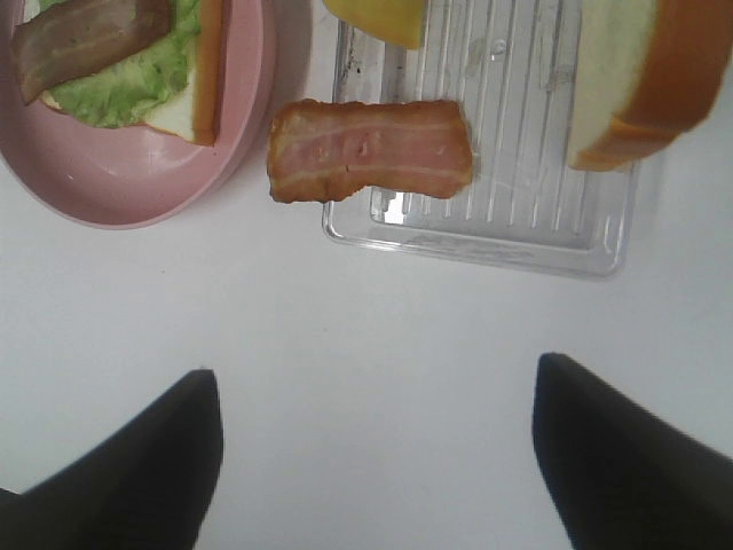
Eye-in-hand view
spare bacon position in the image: <369, 150>
